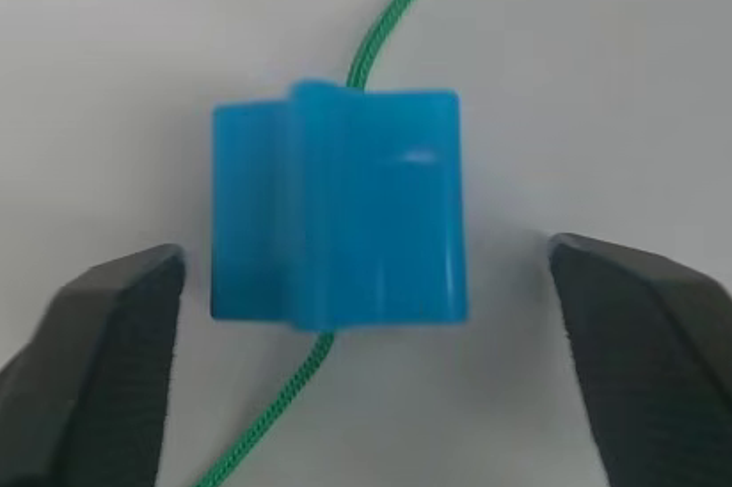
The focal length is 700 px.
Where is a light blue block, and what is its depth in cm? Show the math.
Location: (342, 205)
Edges: (212, 207), (461, 207)
Span in pixels = 461 - 212 = 249 px
Actual span ≈ 3.3 cm
Distance = focal length × actual span / span in pixels = 700 × 3.3 / 249 = 9.3 cm
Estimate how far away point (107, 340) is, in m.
0.069
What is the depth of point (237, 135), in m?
0.089
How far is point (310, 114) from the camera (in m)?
0.084
